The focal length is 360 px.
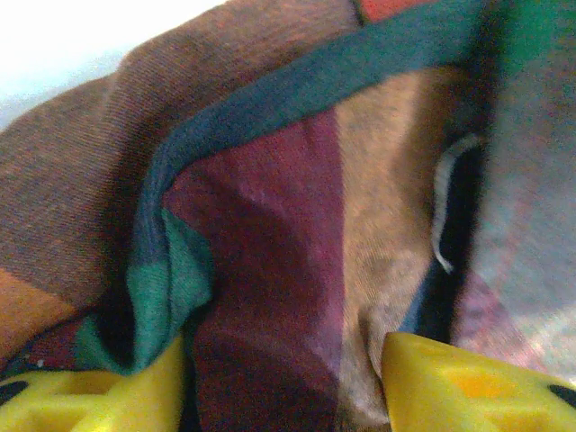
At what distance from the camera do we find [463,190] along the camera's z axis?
0.380 feet

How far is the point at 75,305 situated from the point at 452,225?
111 mm

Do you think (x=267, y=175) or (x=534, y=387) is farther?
(x=267, y=175)

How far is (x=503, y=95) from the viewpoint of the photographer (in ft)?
0.384

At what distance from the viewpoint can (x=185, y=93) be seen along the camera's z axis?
3.59 inches

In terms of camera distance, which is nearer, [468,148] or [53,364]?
[53,364]

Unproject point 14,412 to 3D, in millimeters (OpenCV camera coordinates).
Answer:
(-43, 31, 56)

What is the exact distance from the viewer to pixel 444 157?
0.117 m

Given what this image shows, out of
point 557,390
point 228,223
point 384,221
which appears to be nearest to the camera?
point 557,390

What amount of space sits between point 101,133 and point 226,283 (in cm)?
4.6

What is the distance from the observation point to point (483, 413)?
5.7cm

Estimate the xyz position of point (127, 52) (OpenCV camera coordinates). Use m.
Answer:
(-0.036, -0.039, 0.083)

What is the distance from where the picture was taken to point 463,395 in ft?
0.200

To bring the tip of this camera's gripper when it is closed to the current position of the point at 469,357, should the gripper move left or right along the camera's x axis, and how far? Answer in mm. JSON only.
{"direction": "right", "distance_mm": 39}

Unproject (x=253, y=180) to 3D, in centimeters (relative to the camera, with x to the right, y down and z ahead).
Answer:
(-0.7, -1.0, 9.1)

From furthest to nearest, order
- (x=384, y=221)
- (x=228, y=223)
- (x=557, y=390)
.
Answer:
(x=384, y=221), (x=228, y=223), (x=557, y=390)

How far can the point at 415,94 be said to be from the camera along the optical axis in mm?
114

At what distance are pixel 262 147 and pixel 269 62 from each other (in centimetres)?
3.0

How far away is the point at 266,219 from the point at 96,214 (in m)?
0.040

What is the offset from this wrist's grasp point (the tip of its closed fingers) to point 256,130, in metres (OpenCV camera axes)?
(-0.007, -0.058, 0.000)

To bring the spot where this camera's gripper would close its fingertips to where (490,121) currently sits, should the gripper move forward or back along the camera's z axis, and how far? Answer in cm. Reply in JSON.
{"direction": "forward", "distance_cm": 2.3}

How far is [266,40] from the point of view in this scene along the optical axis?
104 mm

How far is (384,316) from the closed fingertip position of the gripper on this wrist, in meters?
0.035

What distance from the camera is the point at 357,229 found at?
106 mm

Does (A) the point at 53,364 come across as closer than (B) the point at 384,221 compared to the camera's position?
Yes

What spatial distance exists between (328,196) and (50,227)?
0.222ft
